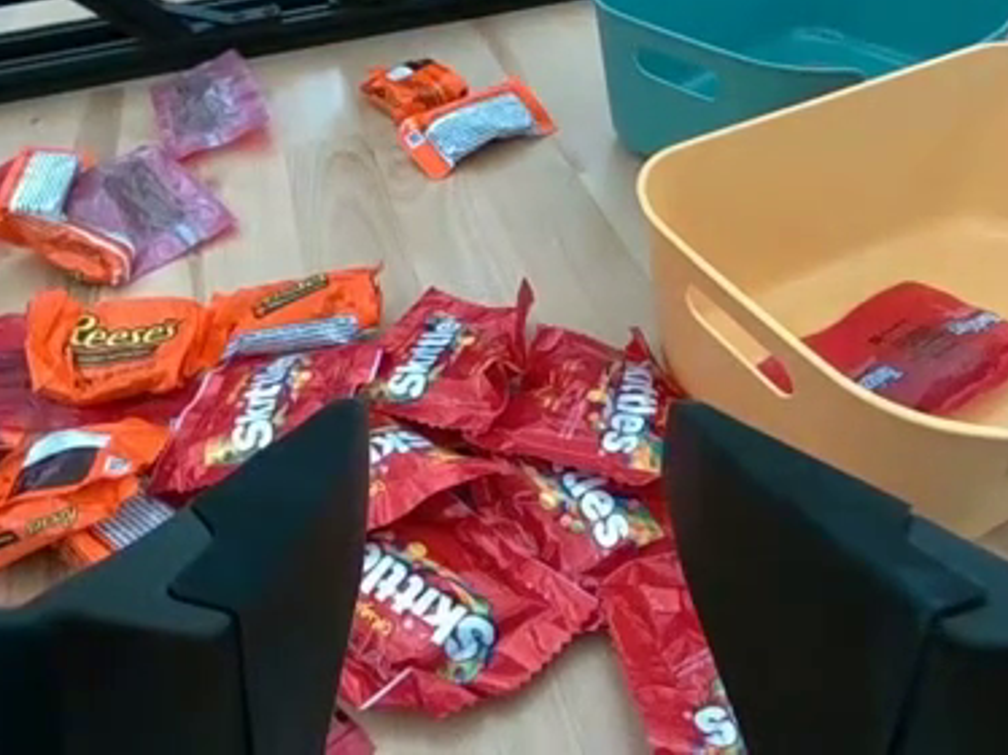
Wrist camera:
If each object's y is its pixel distance from the top edge of the image, which is farther from zero, the pink packet @ [208, 106] or the orange candy packet @ [114, 349]?

the orange candy packet

Moving straight at a fixed speed, which of the orange candy packet @ [114, 349] or the pink packet @ [208, 106] would take the camera more seconds to touch?

the pink packet

